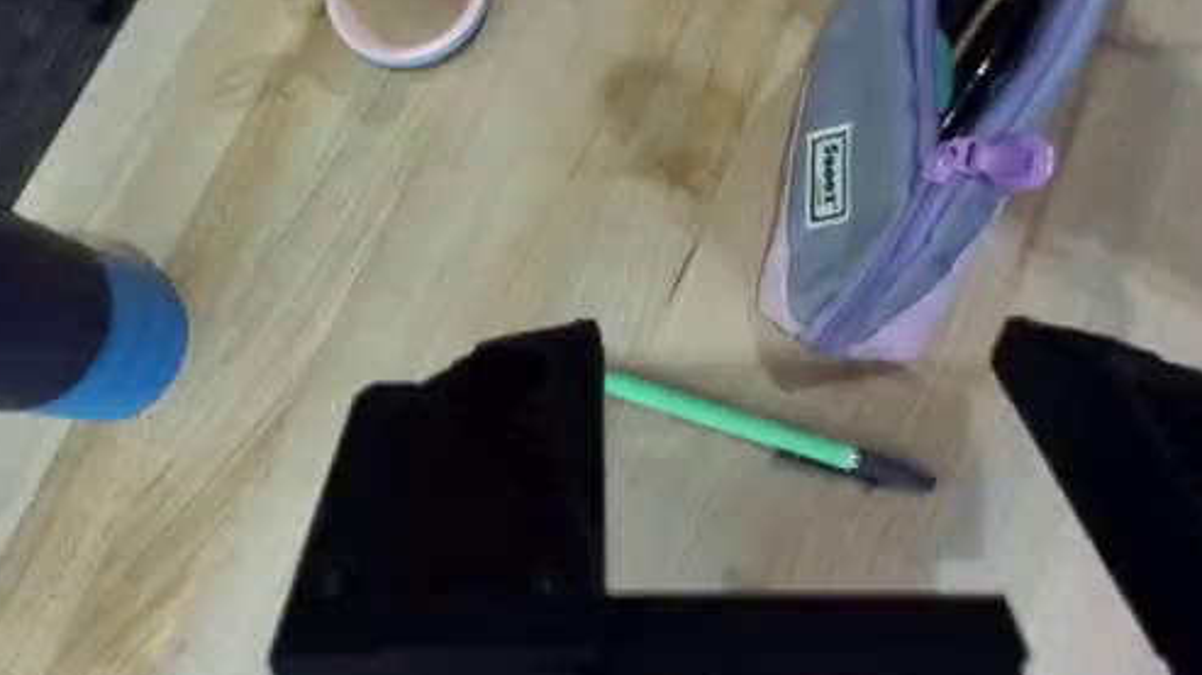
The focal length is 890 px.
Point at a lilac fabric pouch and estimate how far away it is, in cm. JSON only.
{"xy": [893, 196], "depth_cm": 30.6}
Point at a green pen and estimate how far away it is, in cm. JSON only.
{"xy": [866, 466], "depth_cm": 36.3}
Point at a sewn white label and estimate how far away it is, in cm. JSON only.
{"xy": [830, 142], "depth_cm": 35.0}
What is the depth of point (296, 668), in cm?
9.5
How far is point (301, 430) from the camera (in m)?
0.398
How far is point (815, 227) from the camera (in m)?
0.348
